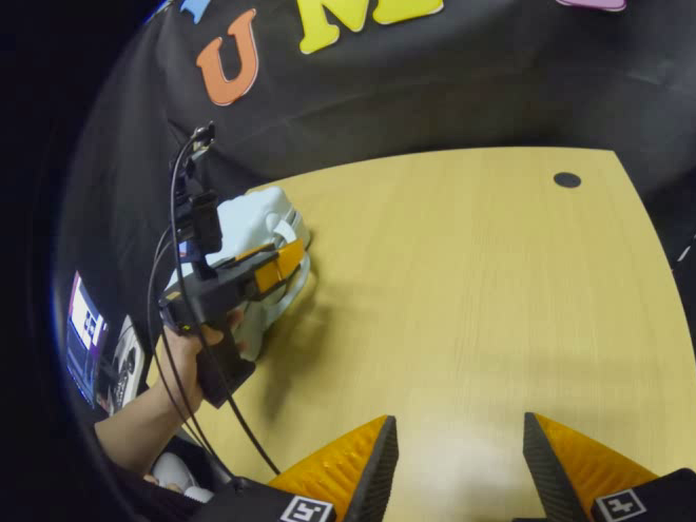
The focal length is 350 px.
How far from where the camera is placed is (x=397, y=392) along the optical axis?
1.178 ft

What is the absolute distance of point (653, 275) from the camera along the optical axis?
30.2 centimetres

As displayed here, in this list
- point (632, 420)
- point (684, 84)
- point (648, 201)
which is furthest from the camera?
point (648, 201)

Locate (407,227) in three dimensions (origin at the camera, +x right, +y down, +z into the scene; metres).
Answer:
(0.098, -0.065, 0.557)

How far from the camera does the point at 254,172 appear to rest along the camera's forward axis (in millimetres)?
967

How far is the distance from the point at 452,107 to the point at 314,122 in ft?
1.10

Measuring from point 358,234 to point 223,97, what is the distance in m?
0.65

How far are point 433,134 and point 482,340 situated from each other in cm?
53.8

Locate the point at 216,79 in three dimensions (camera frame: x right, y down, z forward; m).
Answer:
(-0.426, -0.567, 0.763)

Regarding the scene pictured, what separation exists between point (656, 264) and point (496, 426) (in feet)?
1.09

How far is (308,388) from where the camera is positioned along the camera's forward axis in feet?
1.37

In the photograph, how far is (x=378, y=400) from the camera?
1.193 ft

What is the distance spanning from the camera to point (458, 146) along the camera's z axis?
0.68 m

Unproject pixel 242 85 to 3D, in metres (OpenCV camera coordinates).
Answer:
(-0.321, -0.506, 0.737)

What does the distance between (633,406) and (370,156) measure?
78.0cm

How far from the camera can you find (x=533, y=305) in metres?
0.36

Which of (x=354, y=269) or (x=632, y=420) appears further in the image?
(x=354, y=269)

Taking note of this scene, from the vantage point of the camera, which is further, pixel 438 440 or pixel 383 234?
pixel 383 234

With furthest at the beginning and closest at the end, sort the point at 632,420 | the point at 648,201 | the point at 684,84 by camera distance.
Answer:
the point at 648,201, the point at 684,84, the point at 632,420

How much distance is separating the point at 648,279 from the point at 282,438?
542 millimetres

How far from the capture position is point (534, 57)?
44.7 cm

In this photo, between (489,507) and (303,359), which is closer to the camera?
(489,507)

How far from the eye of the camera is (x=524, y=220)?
0.46 meters
